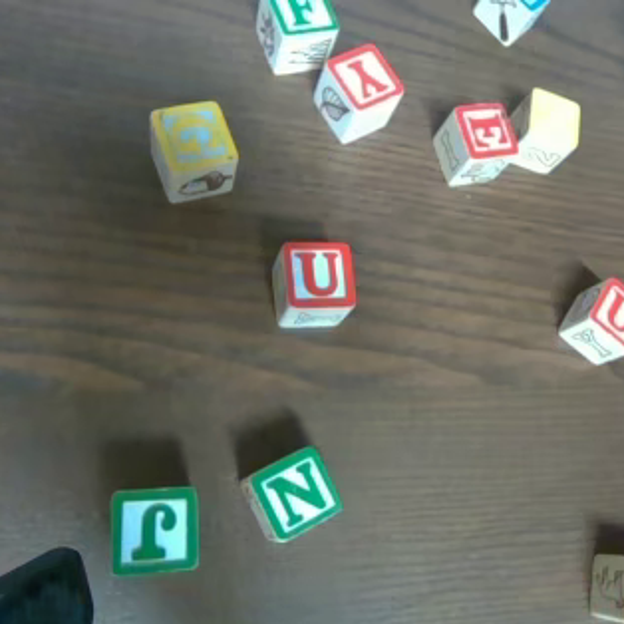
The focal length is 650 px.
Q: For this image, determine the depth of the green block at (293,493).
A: Approximately 25.6 cm.
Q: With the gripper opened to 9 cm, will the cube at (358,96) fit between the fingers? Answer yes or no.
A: Yes
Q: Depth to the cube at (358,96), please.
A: Around 31.0 cm.
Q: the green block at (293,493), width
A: roughly 3.1 cm
